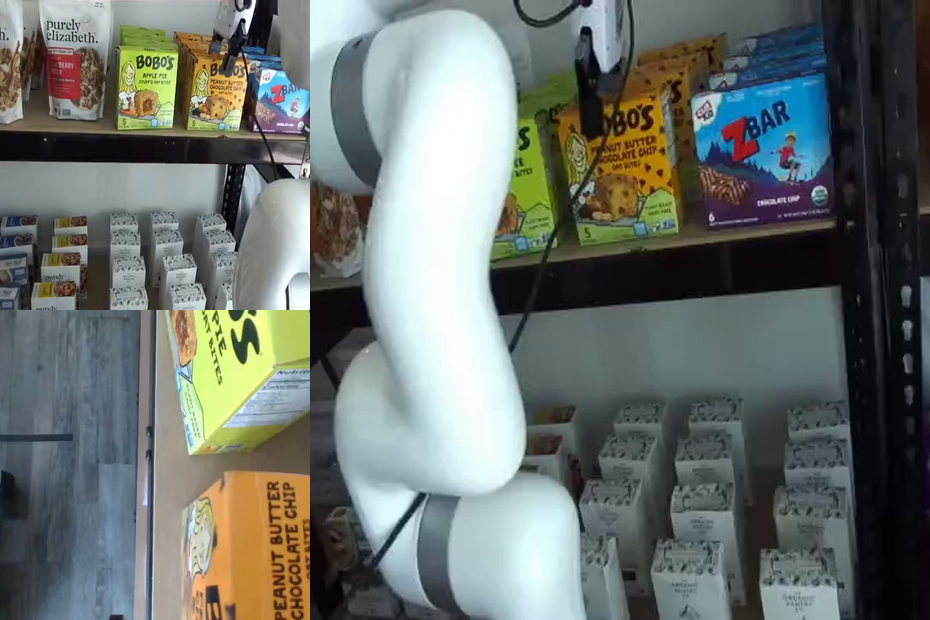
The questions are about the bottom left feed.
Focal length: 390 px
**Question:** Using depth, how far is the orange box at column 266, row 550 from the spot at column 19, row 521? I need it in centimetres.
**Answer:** Straight line: 93.1 cm.

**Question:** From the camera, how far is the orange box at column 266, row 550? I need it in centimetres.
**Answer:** I'd estimate 13.6 cm.

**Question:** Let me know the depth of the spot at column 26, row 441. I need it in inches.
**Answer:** Its depth is about 40.4 in.

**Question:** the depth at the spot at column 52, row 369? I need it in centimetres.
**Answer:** About 107.6 cm.

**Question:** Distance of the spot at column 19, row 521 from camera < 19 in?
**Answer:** nope

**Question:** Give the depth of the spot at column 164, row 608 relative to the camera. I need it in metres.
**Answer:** Approximately 0.271 m.

